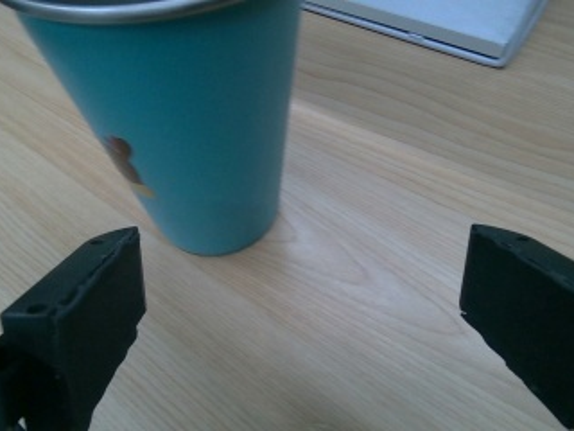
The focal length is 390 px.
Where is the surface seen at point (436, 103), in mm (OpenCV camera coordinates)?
(90, -67, 238)

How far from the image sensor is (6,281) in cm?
16.9

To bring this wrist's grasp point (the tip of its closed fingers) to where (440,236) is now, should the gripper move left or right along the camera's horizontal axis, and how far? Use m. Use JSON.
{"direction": "right", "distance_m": 0.067}

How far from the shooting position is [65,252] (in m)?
0.177

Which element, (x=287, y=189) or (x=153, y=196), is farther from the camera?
(x=287, y=189)

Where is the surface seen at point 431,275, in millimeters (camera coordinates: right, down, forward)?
(62, 26, 171)

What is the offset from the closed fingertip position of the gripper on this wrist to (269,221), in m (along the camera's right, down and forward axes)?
(-0.011, -0.006, 0.066)

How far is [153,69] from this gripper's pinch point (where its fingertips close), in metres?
0.060

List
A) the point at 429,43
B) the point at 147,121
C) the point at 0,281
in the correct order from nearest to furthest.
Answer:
the point at 147,121, the point at 0,281, the point at 429,43

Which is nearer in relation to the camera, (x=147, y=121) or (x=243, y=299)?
(x=147, y=121)

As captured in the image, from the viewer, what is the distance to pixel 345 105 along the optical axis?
23.6cm

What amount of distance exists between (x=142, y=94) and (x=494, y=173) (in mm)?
179

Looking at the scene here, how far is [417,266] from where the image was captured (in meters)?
0.174

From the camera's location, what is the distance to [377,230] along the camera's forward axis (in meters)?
0.184

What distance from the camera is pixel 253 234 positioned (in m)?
0.174

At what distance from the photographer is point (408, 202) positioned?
19.4 cm

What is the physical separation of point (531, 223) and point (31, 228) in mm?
241

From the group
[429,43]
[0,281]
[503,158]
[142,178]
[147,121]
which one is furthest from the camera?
[429,43]

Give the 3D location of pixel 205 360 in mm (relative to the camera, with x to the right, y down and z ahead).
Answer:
(-32, 56, 150)

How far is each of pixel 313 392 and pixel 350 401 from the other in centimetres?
1.4

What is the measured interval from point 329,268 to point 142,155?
0.093m

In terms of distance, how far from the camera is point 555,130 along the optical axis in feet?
0.736

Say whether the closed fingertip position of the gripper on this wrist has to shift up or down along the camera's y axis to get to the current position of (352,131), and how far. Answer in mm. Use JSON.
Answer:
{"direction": "up", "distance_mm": 56}

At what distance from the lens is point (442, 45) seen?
0.266 meters

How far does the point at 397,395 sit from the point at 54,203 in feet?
0.599

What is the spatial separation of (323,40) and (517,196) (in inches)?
6.55

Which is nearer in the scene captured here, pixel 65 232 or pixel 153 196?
pixel 153 196
